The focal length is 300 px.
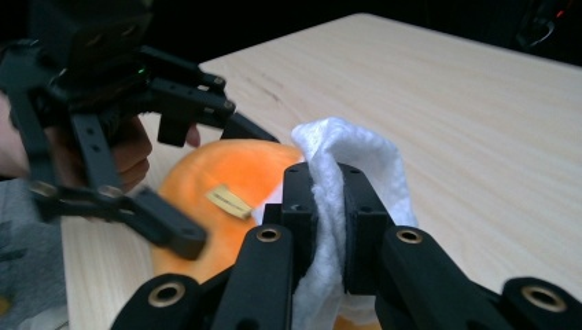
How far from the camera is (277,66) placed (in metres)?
0.471

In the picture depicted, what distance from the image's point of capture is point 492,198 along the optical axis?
241mm

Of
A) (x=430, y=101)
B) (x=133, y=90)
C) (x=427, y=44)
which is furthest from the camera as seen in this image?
(x=427, y=44)

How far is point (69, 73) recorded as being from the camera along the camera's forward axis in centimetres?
14.7

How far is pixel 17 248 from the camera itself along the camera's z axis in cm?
109.4

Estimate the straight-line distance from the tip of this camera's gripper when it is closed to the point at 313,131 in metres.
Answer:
0.019

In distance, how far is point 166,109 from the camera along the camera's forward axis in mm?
180

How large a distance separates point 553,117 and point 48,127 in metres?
0.431

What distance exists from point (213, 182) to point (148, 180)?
0.203m

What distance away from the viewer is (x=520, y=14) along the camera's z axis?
1284 millimetres

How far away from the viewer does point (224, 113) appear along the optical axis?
0.186 metres

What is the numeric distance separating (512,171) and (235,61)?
420 millimetres

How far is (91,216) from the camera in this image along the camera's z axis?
0.412 feet

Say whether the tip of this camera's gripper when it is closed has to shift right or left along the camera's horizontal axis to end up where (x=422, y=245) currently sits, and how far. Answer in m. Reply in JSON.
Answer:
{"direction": "right", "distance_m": 0.019}

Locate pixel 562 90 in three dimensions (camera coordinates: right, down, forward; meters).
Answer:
(0.320, -0.088, 0.350)

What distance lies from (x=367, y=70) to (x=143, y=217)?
387 mm

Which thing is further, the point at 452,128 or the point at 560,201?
the point at 452,128

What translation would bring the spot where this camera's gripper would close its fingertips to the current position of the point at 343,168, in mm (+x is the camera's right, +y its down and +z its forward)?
(9, -5, -13)

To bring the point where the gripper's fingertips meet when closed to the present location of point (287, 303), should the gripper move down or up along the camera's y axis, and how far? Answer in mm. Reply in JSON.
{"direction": "down", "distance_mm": 17}

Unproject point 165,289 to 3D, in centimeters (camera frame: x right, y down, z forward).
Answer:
(-2.4, 2.4, 5.6)

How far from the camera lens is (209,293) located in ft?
0.201

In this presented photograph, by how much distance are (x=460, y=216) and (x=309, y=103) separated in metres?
0.217

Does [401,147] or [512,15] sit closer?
[401,147]

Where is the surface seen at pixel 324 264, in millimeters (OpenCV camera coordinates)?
(9, 26, 77)

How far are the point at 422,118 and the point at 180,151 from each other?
0.270 metres

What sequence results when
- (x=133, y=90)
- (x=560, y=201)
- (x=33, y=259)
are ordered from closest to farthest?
(x=133, y=90) < (x=560, y=201) < (x=33, y=259)

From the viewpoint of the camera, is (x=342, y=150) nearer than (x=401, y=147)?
Yes
